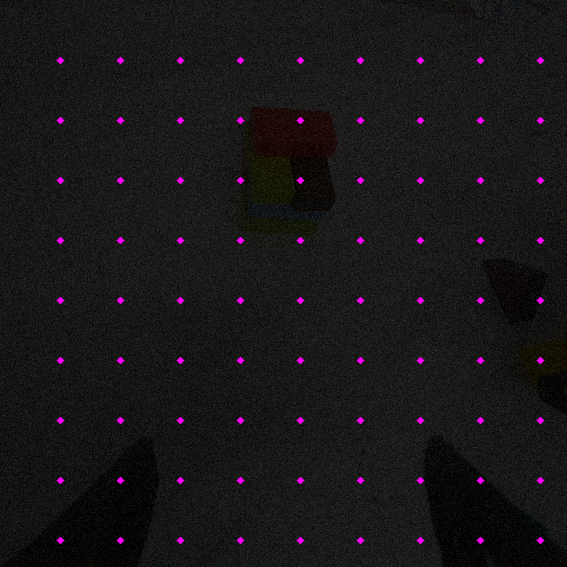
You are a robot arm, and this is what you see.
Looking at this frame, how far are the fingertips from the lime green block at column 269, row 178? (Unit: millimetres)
173mm
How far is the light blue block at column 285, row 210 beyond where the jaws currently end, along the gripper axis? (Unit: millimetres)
173mm
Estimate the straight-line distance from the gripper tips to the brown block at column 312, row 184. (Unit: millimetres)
177mm
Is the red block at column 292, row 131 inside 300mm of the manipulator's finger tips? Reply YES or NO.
YES
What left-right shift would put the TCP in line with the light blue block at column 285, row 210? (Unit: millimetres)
Left 2mm
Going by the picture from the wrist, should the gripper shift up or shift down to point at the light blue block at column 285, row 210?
Up
